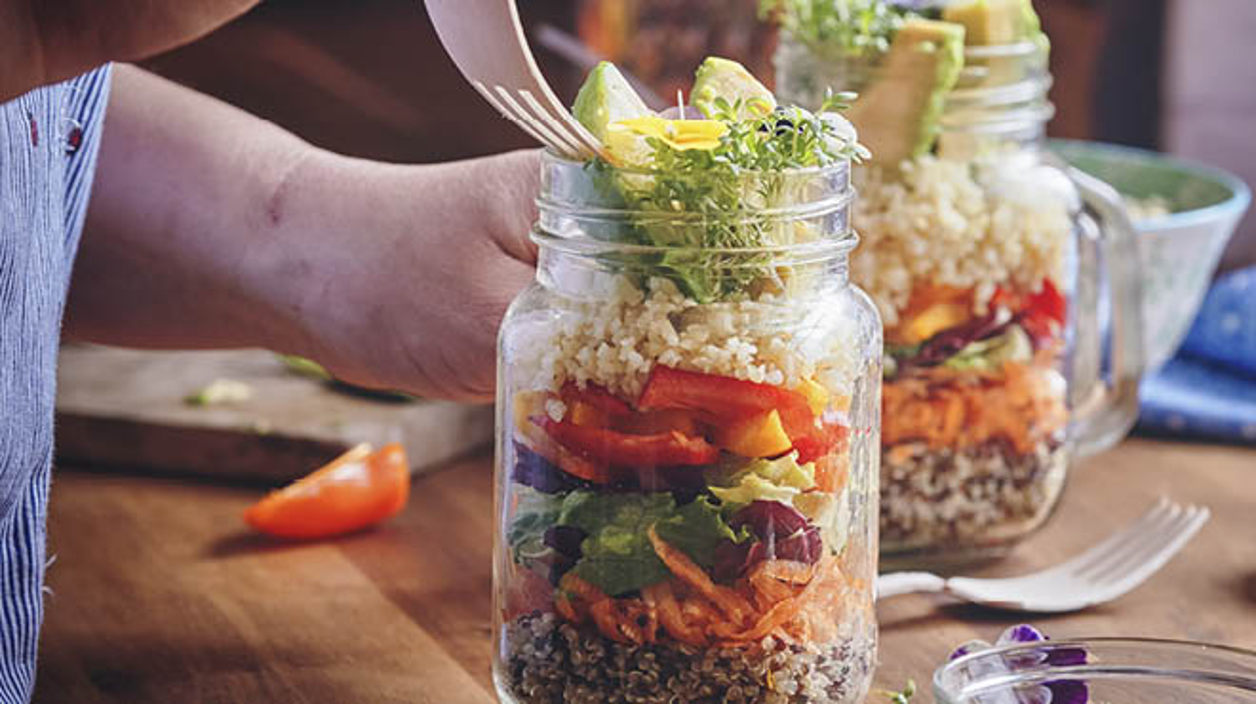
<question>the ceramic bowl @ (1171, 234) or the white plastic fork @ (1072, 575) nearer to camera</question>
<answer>white plastic fork</answer>
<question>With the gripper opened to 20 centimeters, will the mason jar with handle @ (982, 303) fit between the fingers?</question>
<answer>Yes.</answer>
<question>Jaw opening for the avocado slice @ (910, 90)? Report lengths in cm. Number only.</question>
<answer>1.9</answer>
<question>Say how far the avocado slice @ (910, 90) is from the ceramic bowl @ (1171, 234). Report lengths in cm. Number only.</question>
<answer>18.3</answer>
